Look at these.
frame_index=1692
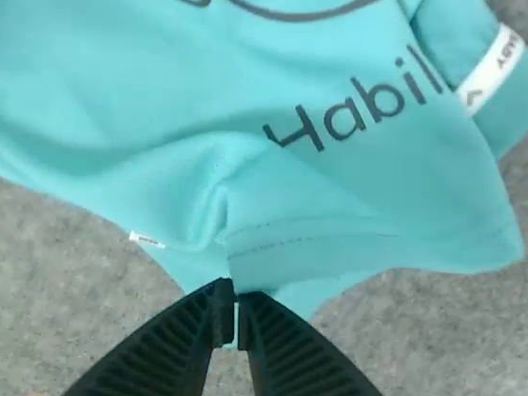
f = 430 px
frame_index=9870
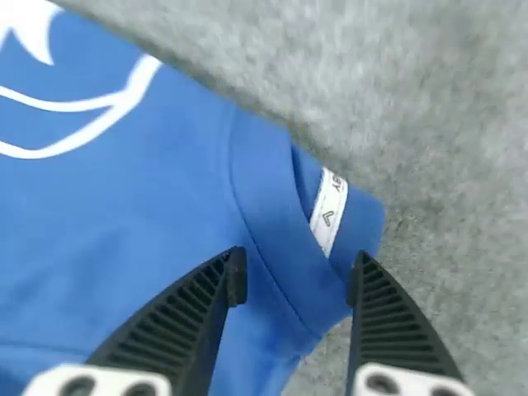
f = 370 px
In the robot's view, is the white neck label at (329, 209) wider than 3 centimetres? nope
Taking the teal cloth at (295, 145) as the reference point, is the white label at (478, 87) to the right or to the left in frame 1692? right
